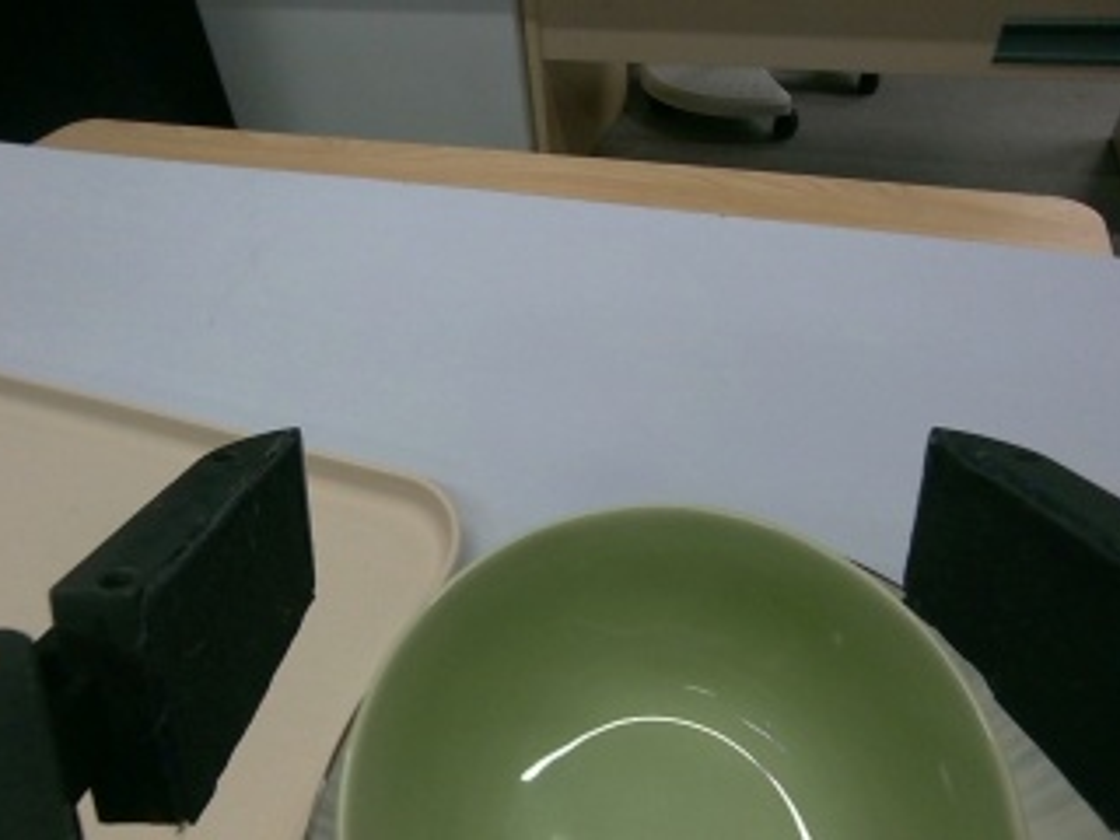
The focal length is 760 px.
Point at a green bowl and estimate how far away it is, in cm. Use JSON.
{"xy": [677, 684], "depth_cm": 20.1}
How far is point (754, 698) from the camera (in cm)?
19.3
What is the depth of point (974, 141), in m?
1.592
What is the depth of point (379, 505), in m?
0.278
